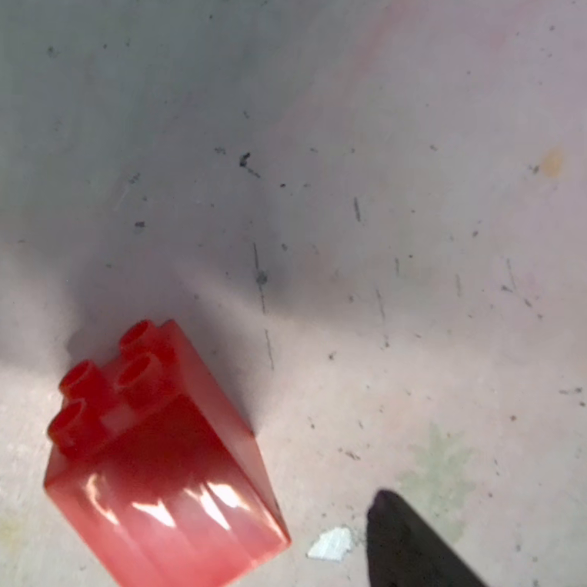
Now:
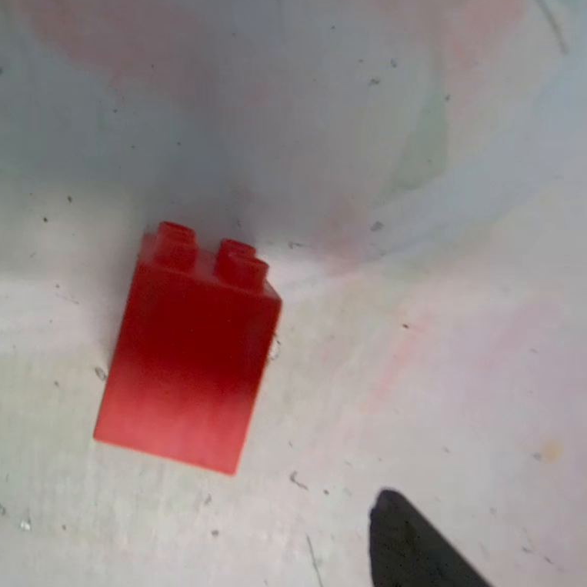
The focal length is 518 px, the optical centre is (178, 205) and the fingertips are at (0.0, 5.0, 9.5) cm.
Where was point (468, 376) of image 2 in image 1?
[470, 51]
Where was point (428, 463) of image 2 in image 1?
[407, 164]
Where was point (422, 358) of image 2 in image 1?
[419, 16]
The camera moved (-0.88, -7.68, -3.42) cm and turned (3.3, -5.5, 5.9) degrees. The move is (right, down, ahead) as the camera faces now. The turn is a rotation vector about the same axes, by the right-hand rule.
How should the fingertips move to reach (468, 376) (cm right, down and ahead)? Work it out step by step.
In image 1: (470, 51)
Lens distortion: small
With the camera's turn undone = (470, 51) rotated by (-3.3, 5.5, -5.9) degrees = (516, 42)
Shift in y = 42 - 376 = -334 px
Pixels from centre = 42 - 205 = -163 px
Depth = (focal length * move down - pixels from centre * move ahead) / shift = (518 * (-7.68) - (-163) * (-3.42)) / (-334) = (-3978.24 - 557.46) / (-334) = -4535.7 / (-334) = 13.6 cm
Right of the camera: about 7.6 cm
Down from the camera: about 4.2 cm
Offset = (right, down, depth) - fingertips = (7.6, 4.2, 13.6) - (0.0, 5.0, 9.5) = (7.6, -0.8, 4.1) cm
Would closing now pinch that exact spot? no
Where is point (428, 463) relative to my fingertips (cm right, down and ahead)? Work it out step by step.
In image 1: (407, 164)
Lens distortion: small
With the camera's turn undone = (407, 164) rotated by (-3.3, 5.5, -5.9) degrees = (464, 166)
Shift in y = 166 - 463 = -297 px
Pixels from centre = 166 - 205 = -39 px
Depth = (focal length * move down - pixels from centre * move ahead) / shift = (518 * (-7.68) - (-39) * (-3.42)) / (-297) = (-3978.24 - 133.38) / (-297) = -4111.62 / (-297) = 13.8 cm
Right of the camera: about 6.7 cm
Down from the camera: about 6.4 cm
Offset = (right, down, depth) - fingertips = (6.7, 6.4, 13.8) - (0.0, 5.0, 9.5) = (6.7, 1.4, 4.3) cm
Would closing now pinch that exact spot? no
